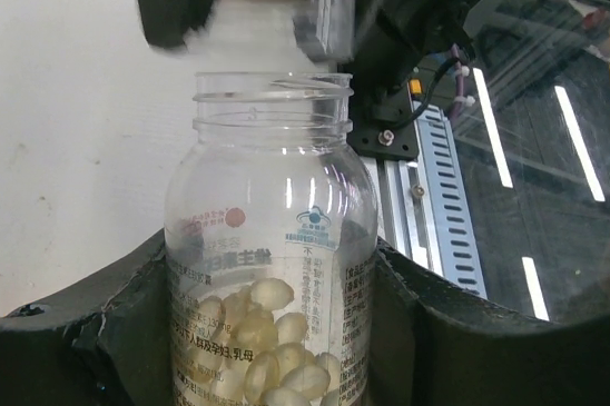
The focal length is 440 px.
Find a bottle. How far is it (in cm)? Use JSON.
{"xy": [272, 206], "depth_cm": 8.3}
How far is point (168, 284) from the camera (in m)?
0.106
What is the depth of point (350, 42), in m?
0.101
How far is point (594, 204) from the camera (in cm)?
43.8
